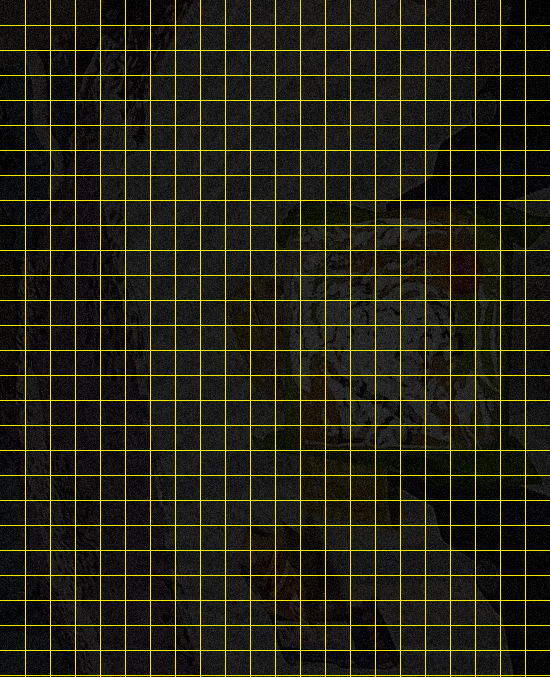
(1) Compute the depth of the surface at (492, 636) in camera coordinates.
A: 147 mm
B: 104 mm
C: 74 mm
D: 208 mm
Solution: D
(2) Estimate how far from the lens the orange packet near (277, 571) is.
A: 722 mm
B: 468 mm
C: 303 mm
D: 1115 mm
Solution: C
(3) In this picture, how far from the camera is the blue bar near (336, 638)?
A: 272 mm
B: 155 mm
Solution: A
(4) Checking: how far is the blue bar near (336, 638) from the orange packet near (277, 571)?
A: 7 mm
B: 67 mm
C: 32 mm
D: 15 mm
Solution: B
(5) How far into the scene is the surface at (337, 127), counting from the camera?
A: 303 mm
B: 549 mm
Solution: A
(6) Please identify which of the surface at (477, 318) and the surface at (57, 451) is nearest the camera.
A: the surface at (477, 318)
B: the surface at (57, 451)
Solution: A
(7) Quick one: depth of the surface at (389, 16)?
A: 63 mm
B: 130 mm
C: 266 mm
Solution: C
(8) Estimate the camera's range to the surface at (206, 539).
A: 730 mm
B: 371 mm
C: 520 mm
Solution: C
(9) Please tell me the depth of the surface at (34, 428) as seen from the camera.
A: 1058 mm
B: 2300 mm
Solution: A
